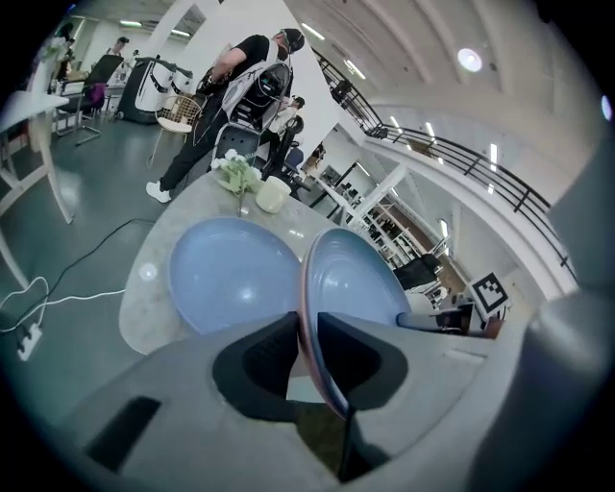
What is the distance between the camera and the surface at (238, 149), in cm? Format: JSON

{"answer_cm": 85}

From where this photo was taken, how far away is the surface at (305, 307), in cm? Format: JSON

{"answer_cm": 10}

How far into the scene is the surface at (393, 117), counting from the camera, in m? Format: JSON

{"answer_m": 5.04}

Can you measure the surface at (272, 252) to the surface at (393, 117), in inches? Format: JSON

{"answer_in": 343}

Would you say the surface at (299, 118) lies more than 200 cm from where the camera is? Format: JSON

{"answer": false}

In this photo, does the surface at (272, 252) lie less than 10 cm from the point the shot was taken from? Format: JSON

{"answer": false}

